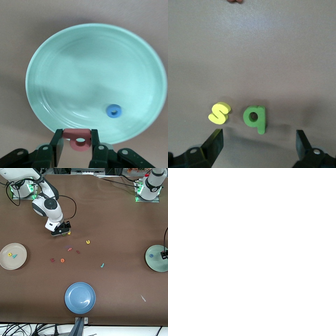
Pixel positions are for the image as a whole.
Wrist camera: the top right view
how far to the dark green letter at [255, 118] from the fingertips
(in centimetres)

2.1 cm

